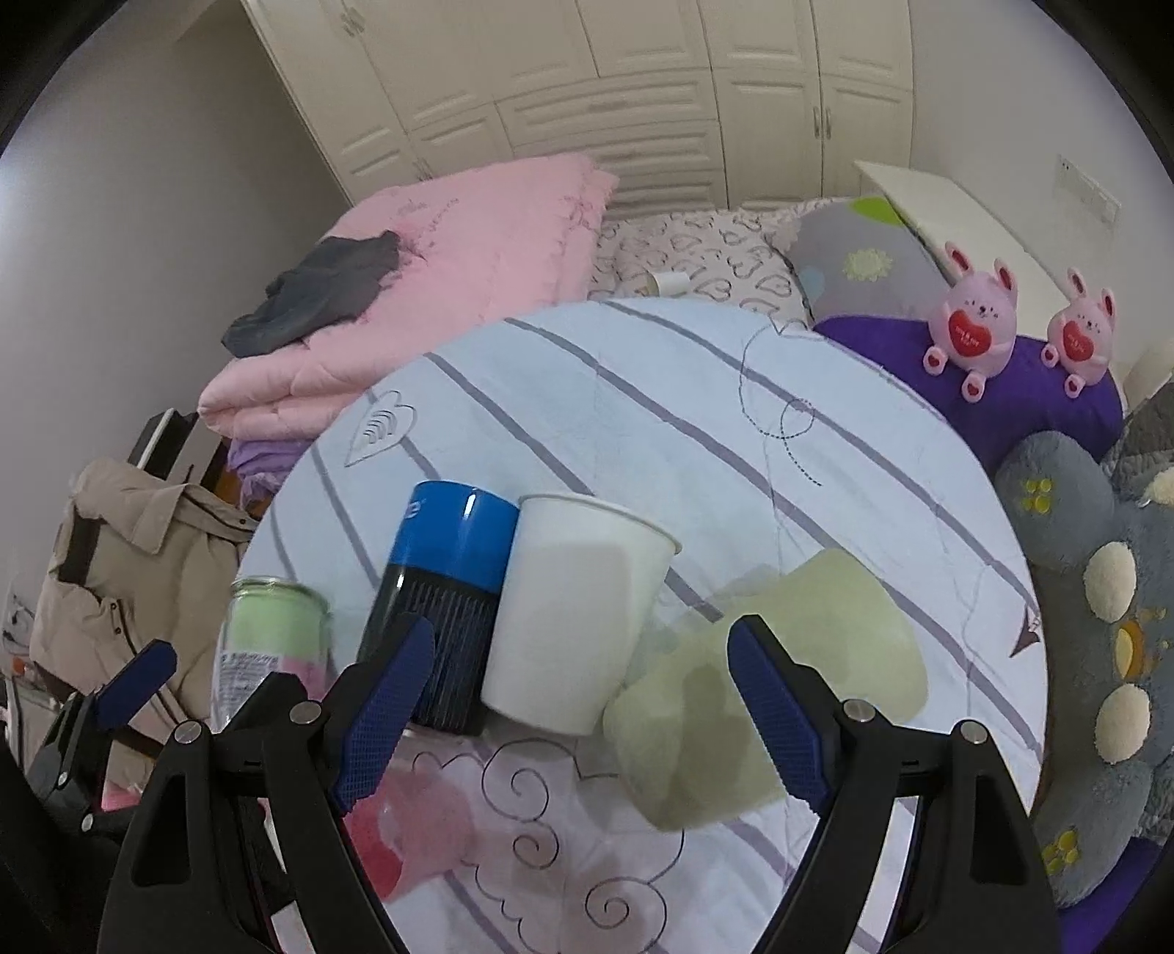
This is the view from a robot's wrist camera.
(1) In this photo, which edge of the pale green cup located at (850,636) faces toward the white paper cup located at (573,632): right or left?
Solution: left
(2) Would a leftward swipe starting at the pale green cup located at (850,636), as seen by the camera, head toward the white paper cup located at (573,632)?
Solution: yes
